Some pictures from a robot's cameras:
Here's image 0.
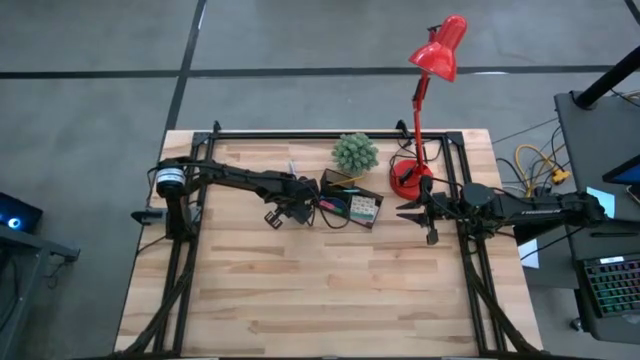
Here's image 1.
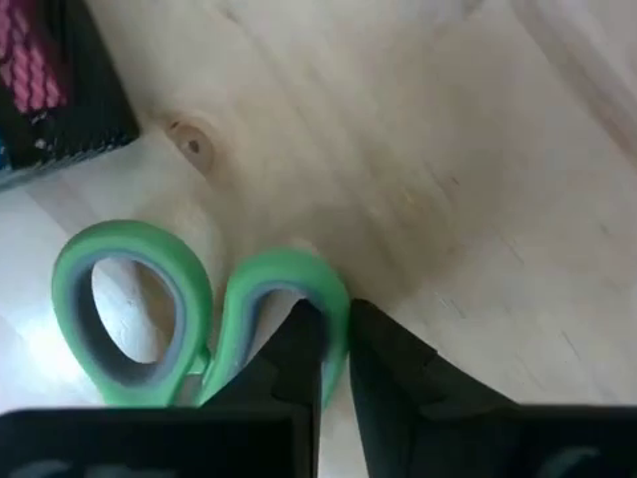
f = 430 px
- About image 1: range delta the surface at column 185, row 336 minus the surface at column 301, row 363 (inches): 0.9
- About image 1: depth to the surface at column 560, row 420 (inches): 1.4
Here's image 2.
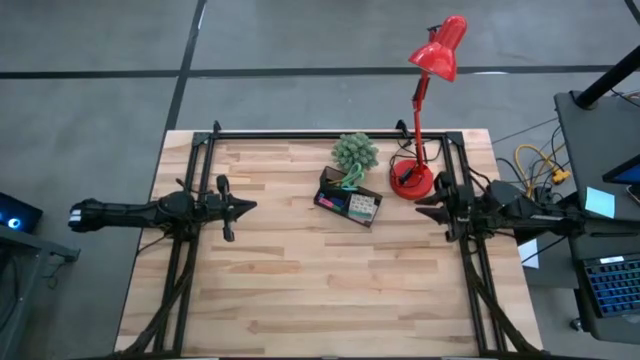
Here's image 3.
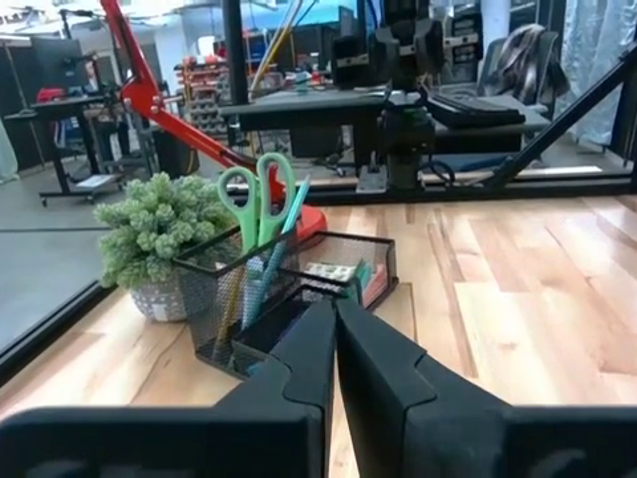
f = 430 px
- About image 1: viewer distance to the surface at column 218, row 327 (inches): 3.9
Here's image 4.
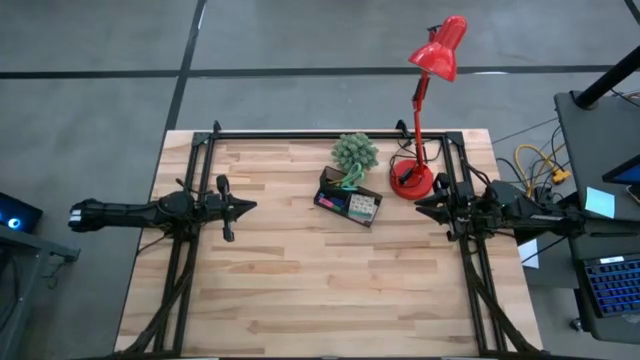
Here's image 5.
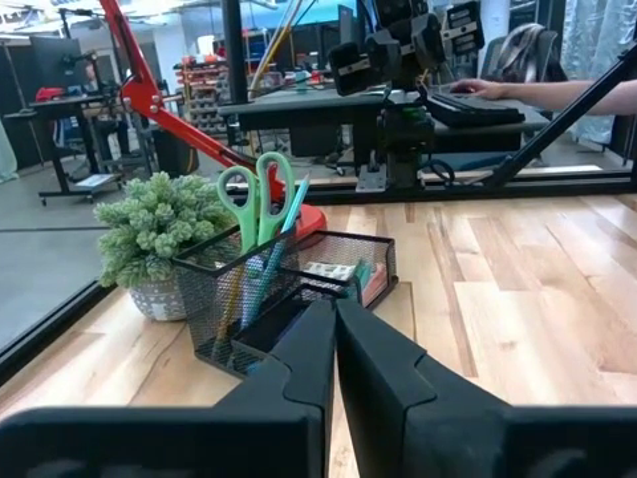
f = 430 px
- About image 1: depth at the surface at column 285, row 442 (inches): 1.4
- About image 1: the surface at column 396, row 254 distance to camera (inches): 3.8
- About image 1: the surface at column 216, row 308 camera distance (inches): 3.9
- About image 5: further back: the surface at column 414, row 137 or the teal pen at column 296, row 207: surface at column 414, row 137
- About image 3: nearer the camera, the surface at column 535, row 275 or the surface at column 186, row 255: surface at column 186, row 255
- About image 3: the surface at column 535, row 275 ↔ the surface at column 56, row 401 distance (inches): 18.5
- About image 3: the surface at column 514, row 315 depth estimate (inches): 15.8
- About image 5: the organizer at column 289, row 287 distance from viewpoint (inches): 16.3
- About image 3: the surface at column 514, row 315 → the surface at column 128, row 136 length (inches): 157.1
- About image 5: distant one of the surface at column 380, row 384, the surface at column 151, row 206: surface at column 151, row 206
